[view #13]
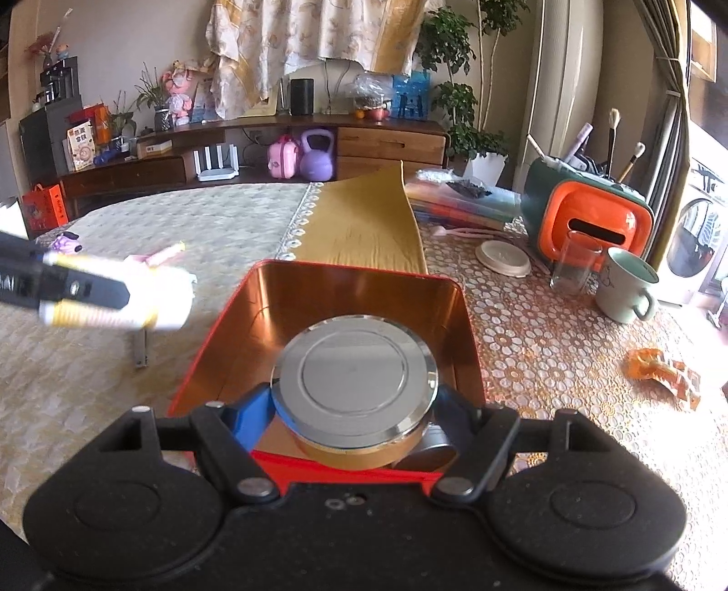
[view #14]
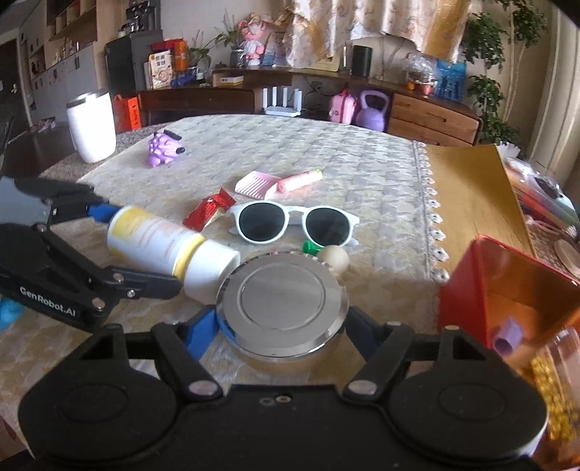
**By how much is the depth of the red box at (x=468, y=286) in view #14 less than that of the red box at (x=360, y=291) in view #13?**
148 millimeters

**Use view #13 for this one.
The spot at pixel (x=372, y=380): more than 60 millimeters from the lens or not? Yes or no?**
yes

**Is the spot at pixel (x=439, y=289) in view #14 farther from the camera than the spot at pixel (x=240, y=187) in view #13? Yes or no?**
no

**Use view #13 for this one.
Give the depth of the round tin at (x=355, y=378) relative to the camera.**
128 millimeters

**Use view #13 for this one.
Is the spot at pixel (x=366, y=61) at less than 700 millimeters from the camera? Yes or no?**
no

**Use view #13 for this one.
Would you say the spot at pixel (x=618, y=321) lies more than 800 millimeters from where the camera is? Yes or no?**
no

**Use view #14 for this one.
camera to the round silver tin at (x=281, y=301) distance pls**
128 millimeters

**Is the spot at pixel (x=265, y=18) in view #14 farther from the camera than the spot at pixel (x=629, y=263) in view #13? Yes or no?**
yes

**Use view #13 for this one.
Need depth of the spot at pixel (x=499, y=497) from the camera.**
50 millimeters

